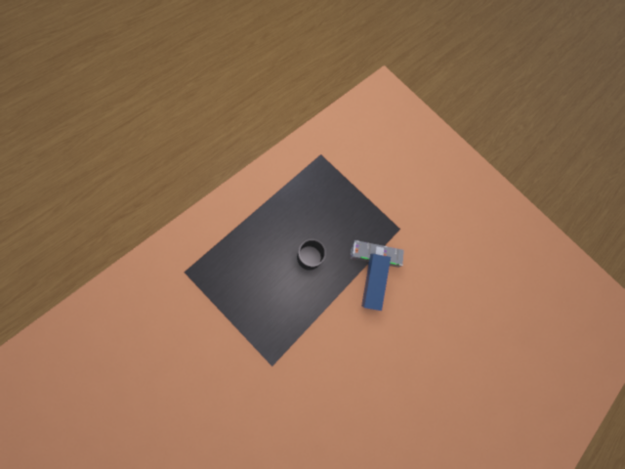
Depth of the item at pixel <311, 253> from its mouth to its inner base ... 0.057 meters
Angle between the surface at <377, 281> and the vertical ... 77°
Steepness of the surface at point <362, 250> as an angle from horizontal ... 0°
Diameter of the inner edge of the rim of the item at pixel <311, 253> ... 0.056 meters
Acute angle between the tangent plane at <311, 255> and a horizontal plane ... 0°
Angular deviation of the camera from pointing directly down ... 18°
